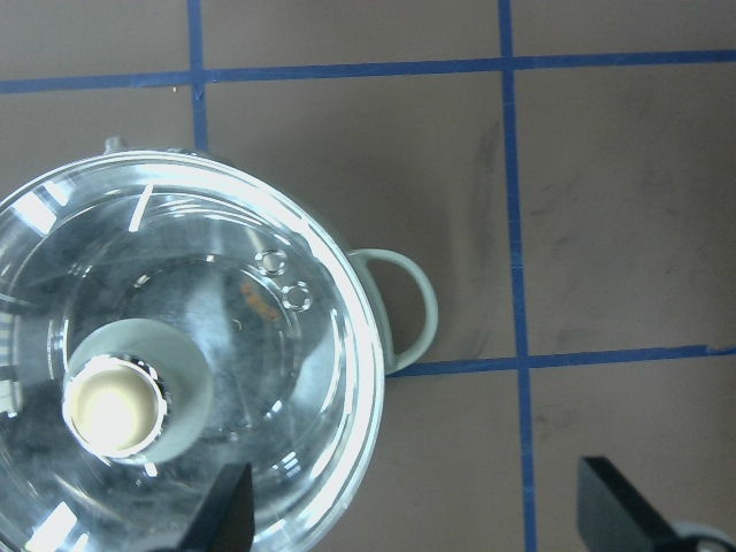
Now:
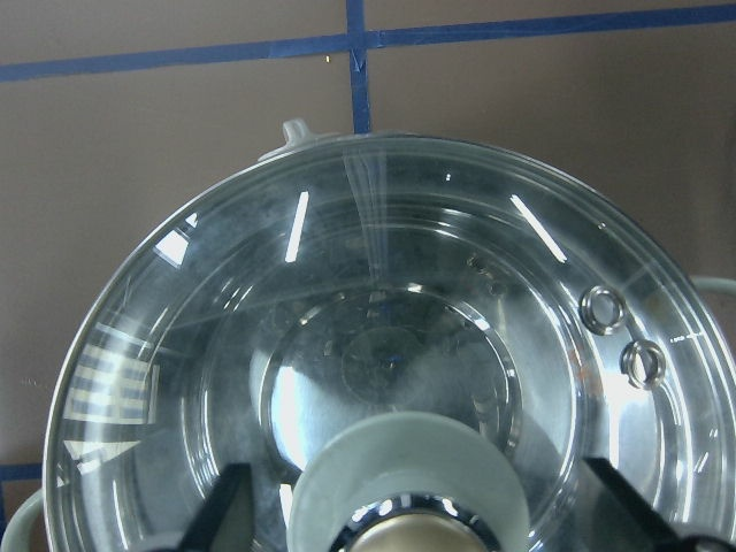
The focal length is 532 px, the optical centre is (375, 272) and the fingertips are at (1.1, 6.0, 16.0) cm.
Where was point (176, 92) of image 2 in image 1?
[57, 110]
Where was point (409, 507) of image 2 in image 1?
[126, 361]
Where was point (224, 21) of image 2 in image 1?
[96, 58]
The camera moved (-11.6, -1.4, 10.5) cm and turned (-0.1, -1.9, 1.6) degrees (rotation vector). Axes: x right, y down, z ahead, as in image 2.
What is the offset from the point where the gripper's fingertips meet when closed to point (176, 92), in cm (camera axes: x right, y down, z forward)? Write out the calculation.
Same point in image 1: (57, 110)
Lens distortion: small
With the camera's turn undone = (57, 110) rotated by (0.1, 1.9, -1.6) degrees = (76, 121)
Disparity in x = 76 − 176 = -100 px
Pixels from centre = 76 − 375 = -299 px
Depth = (focal length × move right − pixels from centre × move ahead) ÷ disparity = (532 × (-11.6) − (-299) × 10.5) ÷ (-100) = (-6171.2 − (-3139.5)) ÷ (-100) = -3031.7 ÷ (-100) = 30.3 cm
Right of the camera = (x − centre x) × depth ÷ focal length = (176 − 375) × 30.3 ÷ 532 = -11.3 cm
Down from the camera = (y − centre y) × depth ÷ focal length = (92 − 272) × 30.3 ÷ 532 = -10.3 cm
Offset = (right, down, depth) − fingertips = (-11.3, -10.3, 30.3) − (1.1, 6.0, 16.0) = (-12.4, -16.3, 14.3) cm
Between the fingers? no
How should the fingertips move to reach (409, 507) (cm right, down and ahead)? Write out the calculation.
Same point in image 1: (126, 361)
Lens distortion: small
With the camera's turn undone = (126, 361) rotated by (0.1, 1.9, -1.6) degrees = (150, 365)
Disparity in x = 150 − 409 = -259 px
Pixels from centre = 150 − 375 = -225 px
Depth = (focal length × move right − pixels from centre × move ahead) ÷ disparity = (532 × (-11.6) − (-225) × 10.5) ÷ (-259) = (-6171.2 − (-2362.5)) ÷ (-259) = -3808.7 ÷ (-259) = 14.7 cm
Right of the camera = (x − centre x) × depth ÷ focal length = (409 − 375) × 14.7 ÷ 532 = 0.9 cm
Down from the camera = (y − centre y) × depth ÷ focal length = (507 − 272) × 14.7 ÷ 532 = 6.5 cm
Offset = (right, down, depth) − fingertips = (0.9, 6.5, 14.7) − (1.1, 6.0, 16.0) = (-0.2, 0.5, -1.3) cm
Between the fingers? yes
